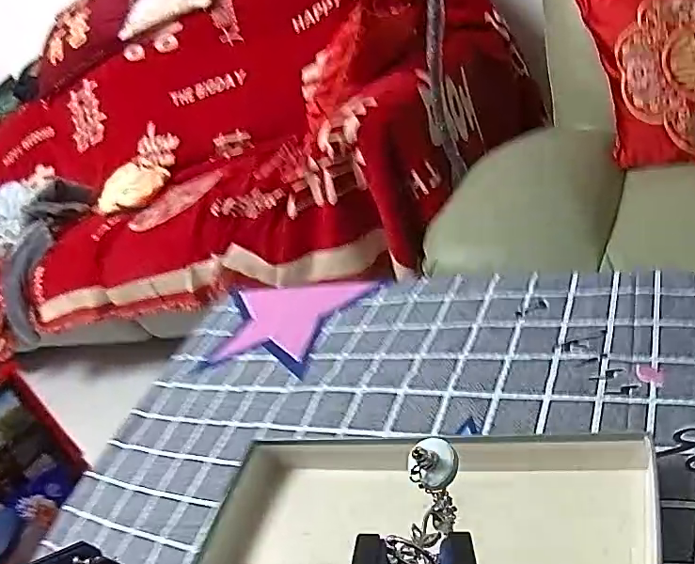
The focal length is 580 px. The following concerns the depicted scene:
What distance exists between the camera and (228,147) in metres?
1.76

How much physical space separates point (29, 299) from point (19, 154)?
3.417 ft

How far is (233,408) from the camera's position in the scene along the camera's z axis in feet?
1.74

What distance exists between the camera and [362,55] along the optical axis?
1.09m

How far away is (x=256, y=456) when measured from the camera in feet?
1.39

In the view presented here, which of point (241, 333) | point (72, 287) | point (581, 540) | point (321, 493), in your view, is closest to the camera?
point (581, 540)

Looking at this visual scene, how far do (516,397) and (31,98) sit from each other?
8.456ft

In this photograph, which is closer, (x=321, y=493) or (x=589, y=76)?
(x=321, y=493)

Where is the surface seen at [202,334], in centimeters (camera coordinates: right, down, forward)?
(-17.1, 5.7, 67.1)

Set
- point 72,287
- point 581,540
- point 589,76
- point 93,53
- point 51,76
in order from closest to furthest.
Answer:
point 581,540, point 589,76, point 72,287, point 93,53, point 51,76

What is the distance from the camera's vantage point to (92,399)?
1706mm

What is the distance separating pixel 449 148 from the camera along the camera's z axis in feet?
3.18

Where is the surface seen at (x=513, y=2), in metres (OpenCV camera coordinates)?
(0.424, -0.799, 1.433)

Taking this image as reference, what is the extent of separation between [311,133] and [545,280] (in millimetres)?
789

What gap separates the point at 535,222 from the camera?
28.83 inches

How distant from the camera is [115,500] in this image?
48.5 cm

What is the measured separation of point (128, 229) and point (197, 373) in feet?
3.40

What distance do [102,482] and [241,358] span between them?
192mm

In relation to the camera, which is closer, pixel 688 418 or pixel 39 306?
pixel 688 418

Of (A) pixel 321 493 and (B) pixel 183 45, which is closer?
(A) pixel 321 493

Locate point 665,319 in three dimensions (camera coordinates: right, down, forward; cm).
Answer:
(25.3, 2.0, 41.6)

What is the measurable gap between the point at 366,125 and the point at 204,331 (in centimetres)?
45.6

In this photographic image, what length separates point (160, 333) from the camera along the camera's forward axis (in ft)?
5.28
